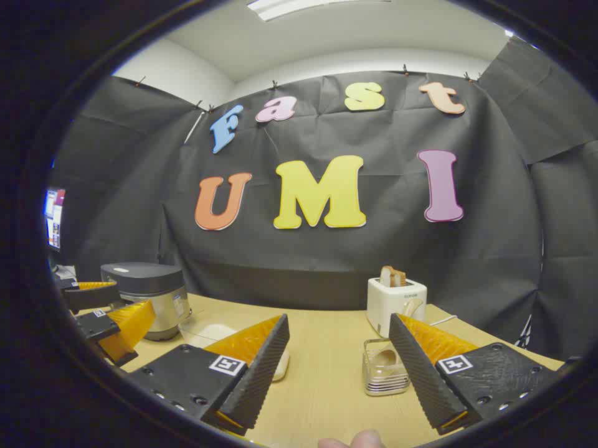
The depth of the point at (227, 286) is 839 millimeters.
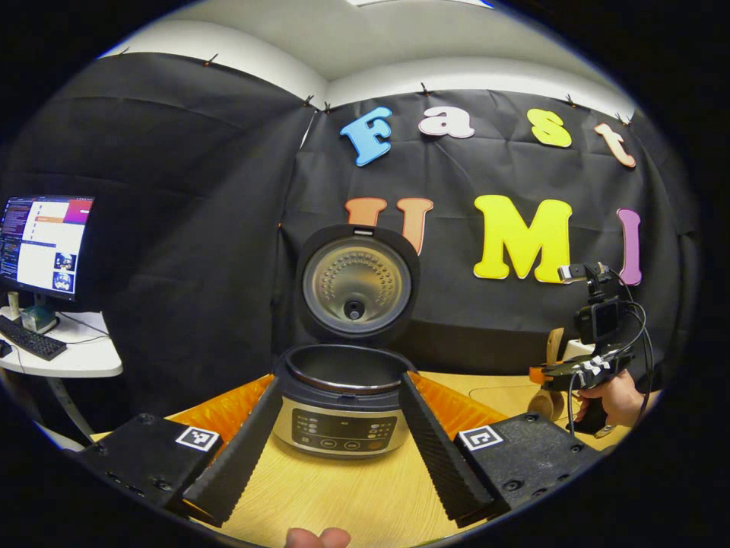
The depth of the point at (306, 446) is 220 millimeters.
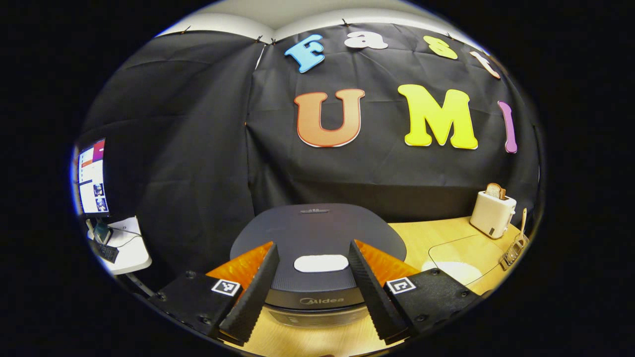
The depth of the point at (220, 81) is 541 millimeters.
